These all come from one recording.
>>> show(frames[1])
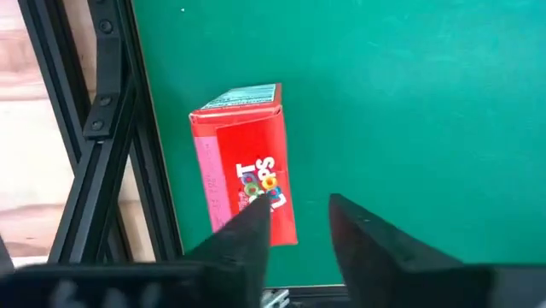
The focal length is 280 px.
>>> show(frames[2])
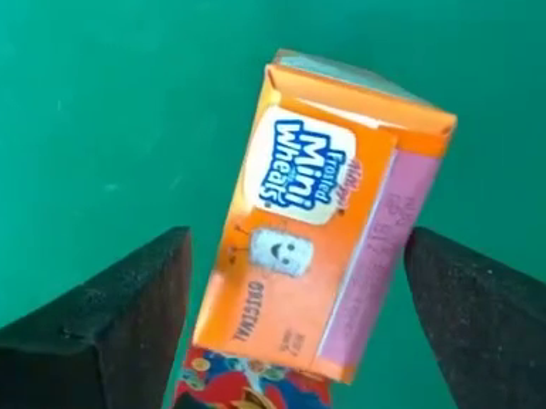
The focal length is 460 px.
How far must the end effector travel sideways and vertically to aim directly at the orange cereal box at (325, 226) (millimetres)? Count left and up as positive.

-5, +9

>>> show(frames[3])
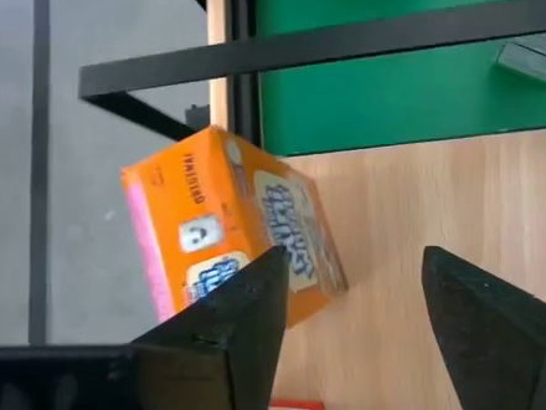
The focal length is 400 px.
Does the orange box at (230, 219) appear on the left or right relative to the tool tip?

left

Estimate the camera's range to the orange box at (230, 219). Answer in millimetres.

128

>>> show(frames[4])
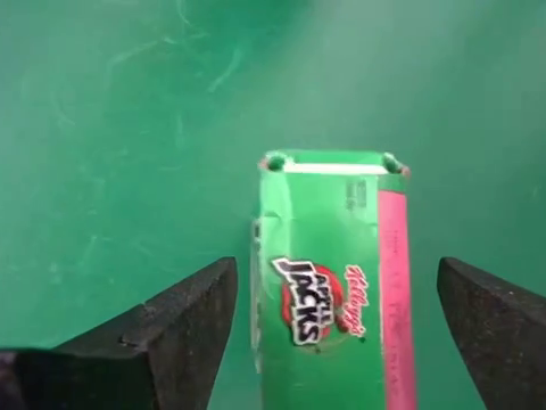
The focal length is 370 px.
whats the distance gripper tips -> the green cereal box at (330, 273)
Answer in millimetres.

20

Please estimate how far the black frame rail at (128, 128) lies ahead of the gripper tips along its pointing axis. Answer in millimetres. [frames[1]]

88

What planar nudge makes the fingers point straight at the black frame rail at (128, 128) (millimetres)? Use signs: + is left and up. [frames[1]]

+112, +9

